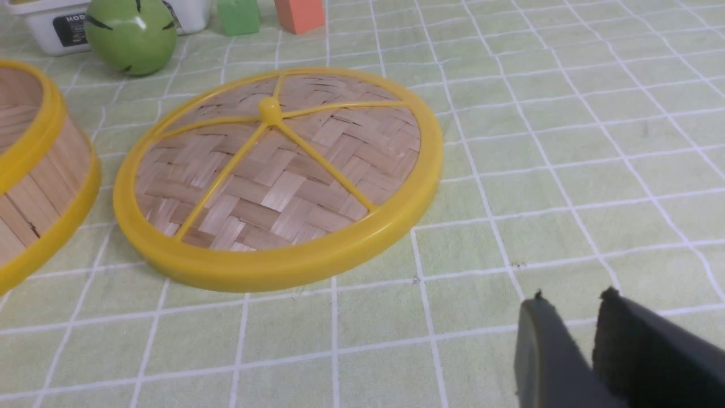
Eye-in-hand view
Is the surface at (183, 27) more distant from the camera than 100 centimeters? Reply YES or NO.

NO.

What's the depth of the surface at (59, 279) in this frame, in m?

About 0.313 meters.

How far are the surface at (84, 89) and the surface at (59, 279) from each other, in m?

About 0.253 meters.

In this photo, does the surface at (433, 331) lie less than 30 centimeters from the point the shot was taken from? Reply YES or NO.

YES.

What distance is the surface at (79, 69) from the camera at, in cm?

About 51.9 centimeters.

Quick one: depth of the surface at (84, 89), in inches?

About 19.3 inches.

